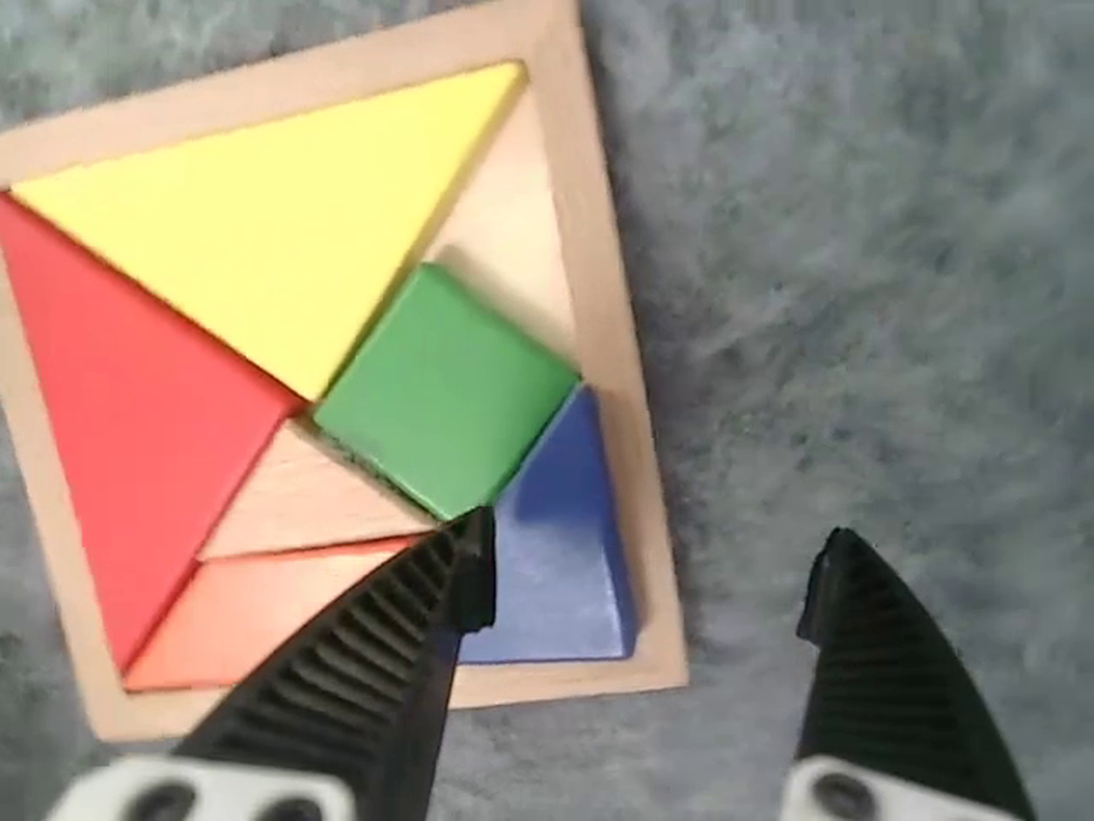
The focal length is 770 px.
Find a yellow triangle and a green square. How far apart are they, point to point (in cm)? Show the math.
Yellow triangle: pixel (274, 212), depth ≈ 13.5 cm
Green square: pixel (448, 390), depth ≈ 13.5 cm
Gap in the image plane ≈ 4.3 cm
Depth gap = 13.5 - 13.5 = 0.0 cm
Straight-line distance = sqrt(gap in the image plane^2 + depth gap^2) = sqrt(4.3^2 + 0.0^2) = 4.3 cm
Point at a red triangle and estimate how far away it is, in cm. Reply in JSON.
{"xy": [120, 430], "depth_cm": 14.5}
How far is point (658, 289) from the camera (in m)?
0.136
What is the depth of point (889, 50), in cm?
12.4
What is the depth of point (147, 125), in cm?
13.7
